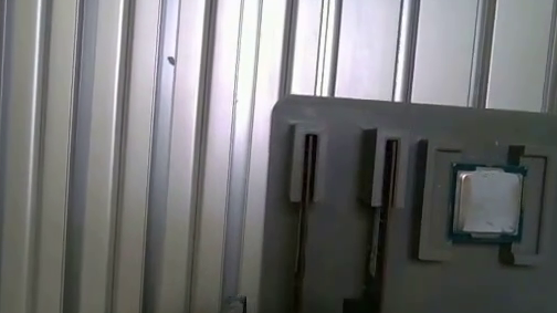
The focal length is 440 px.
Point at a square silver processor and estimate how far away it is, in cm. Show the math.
Pixel: (489, 192)
Edges: (486, 237), (490, 169)
Size in pixels = √((490 − 486)² + (237 − 169)²) = 68 px
Actual size ≈ 3.3 cm
Distance = focal length × actual size / size in pixels = 440 × 3.3 / 68 = 21.4 cm
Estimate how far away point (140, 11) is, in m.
0.21
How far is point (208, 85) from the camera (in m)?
0.22
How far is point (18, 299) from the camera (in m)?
0.22
